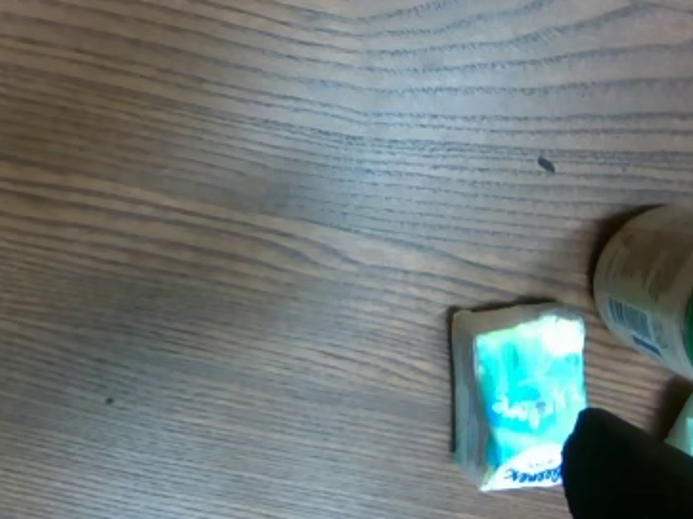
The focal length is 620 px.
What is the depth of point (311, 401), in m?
0.28
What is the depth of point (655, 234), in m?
0.25
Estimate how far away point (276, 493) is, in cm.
28.8
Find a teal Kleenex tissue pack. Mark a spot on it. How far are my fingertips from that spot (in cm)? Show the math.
Where the fingertips would meet: pixel (258, 436), depth: about 9.5 cm
Teal Kleenex tissue pack: pixel (519, 345), depth: about 25.1 cm
Forward = object depth - fingertip depth = 25.1 - 9.5 = 15.6 cm
Right of the fingertips: about 10.4 cm
Down from the fingertips: about 1.9 cm
Straight-line distance = sqrt(forward^2 + right^2 + down^2) = sqrt(15.6^2 + 10.4^2 + 1.9^2) = 18.8 cm
